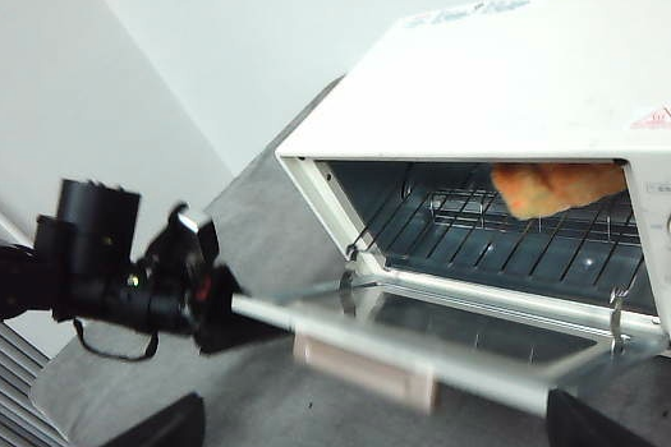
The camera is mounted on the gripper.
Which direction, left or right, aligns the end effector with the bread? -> right
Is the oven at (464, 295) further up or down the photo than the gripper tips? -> up
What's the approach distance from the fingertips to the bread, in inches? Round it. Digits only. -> 11
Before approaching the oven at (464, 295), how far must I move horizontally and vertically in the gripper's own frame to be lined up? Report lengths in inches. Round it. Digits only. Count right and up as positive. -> [3, -5]
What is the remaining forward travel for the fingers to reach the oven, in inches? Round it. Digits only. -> 14
